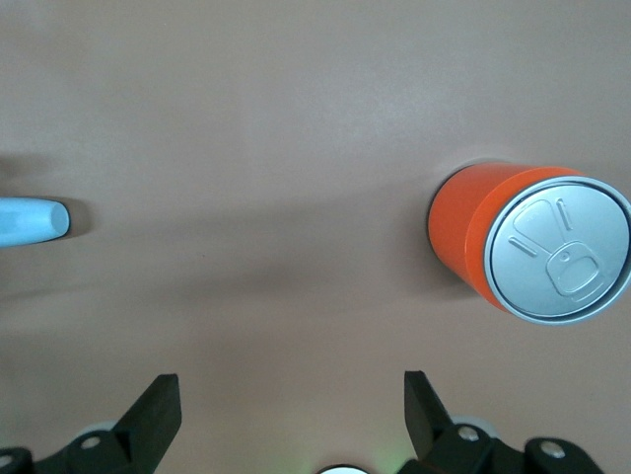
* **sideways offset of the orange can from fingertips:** right by 9.6 inches
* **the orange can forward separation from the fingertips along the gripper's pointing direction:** 9.5 inches
